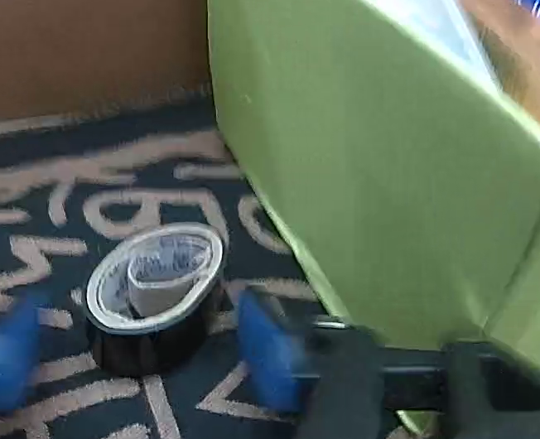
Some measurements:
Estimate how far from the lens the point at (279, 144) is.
about 0.18 m
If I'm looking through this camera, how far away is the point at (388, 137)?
about 0.13 m
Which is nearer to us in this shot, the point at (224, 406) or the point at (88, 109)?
the point at (224, 406)
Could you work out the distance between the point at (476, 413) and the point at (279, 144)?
about 0.12 m
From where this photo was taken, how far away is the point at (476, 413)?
about 0.08 m
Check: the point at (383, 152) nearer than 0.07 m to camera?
no
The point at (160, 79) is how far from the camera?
about 0.27 m
